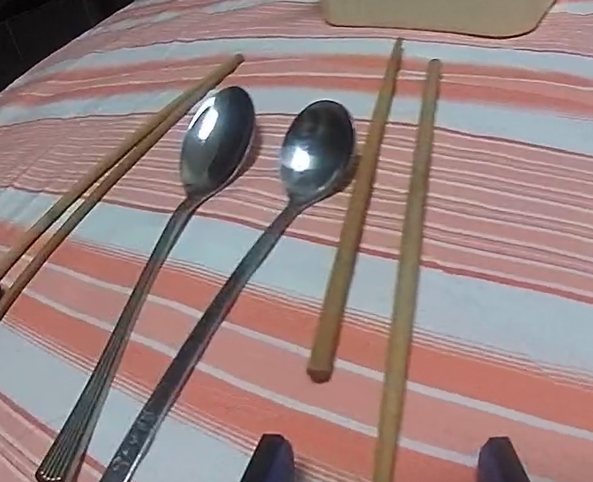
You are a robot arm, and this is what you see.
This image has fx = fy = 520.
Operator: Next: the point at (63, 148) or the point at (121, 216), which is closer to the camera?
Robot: point at (121, 216)
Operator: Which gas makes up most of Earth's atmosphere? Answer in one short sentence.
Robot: Nitrogen makes up most of Earth's atmosphere.
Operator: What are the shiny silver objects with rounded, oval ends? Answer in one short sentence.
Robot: They are metal spoons.
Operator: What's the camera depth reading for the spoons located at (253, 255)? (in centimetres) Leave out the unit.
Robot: 19.2
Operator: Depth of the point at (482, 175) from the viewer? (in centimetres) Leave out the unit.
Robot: 19.7
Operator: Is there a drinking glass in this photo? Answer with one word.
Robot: No
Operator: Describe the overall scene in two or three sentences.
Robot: Two metal spoons and several wooden chopsticks are laid out on a striped cloth in shades of coral, pink and white. A tan object is partly visible at the top edge, and two dark gripper tips poke in at the bottom.
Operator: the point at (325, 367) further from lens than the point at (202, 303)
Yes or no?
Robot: no
